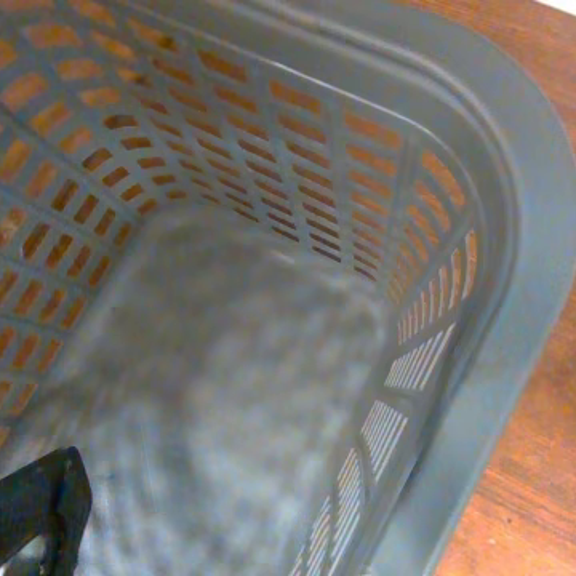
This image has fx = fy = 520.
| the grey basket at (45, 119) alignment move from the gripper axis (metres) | left 0.179, up 0.028 |
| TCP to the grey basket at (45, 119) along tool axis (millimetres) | 247 |
